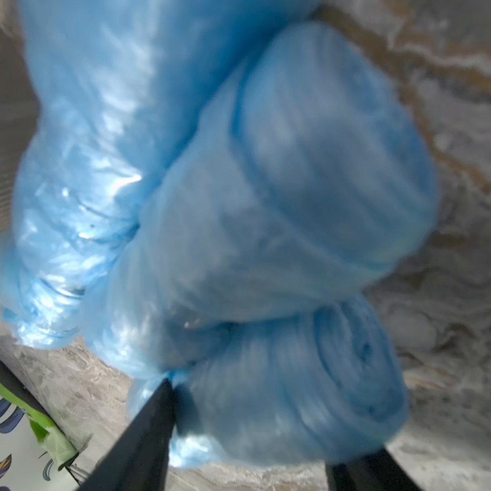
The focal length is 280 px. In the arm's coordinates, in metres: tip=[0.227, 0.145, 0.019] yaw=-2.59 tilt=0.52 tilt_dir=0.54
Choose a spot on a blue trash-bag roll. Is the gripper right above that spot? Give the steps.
Blue trash-bag roll: pixel (323, 415)
Where the gripper would land: (251, 397)
Error right in the image ~ 0.025 m
Error up in the image ~ 0.031 m (measured in the arm's xy plane; from this camera angle, the point appears below the landing spot)
Image right, in the arm's axes = (cos(yaw), sin(yaw)) = (cos(-2.59), sin(-2.59)) = (-0.852, -0.524)
Image up, in the arm's axes = (-sin(yaw), cos(yaw)) = (0.524, -0.852)
Move = error right * image right + error up * image up = 0.025 * (-0.852, -0.524) + 0.031 * (0.524, -0.852) = (-0.005, -0.040) m
Goal = tip + move = (0.227, 0.145) + (-0.005, -0.040) = (0.222, 0.105) m
Length of the move = sqrt((-0.005)**2 + (-0.040)**2) = 0.040 m
Lined up (within 0.02 m)? 0.040 >= 0.02, so no
